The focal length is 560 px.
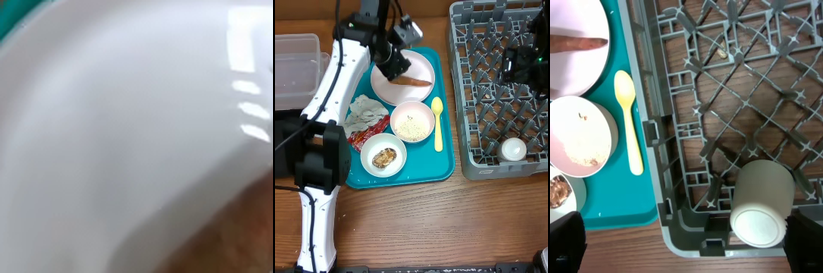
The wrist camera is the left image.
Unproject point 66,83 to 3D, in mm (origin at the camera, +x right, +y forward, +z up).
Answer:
(-24, 195, 18)

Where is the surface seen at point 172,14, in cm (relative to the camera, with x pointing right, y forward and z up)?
(1.2, 18.5, 4.0)

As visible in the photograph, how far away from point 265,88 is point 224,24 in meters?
0.03

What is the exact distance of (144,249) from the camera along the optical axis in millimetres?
190

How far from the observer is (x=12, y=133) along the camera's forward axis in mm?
196

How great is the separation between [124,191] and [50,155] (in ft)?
0.10

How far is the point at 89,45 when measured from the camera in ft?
0.63

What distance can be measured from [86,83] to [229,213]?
0.07 m

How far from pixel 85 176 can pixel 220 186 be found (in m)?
0.05

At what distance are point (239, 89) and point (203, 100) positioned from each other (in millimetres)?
13

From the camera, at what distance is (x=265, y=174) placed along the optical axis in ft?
0.55

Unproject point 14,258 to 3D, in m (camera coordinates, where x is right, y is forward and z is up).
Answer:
(-0.042, 0.197, -0.043)

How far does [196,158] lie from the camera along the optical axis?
0.618 ft

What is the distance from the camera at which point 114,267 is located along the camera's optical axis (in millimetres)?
192

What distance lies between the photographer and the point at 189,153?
0.19 meters

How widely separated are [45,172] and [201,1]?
79mm

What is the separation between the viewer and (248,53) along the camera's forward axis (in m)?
0.18

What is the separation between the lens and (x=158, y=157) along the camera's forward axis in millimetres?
191
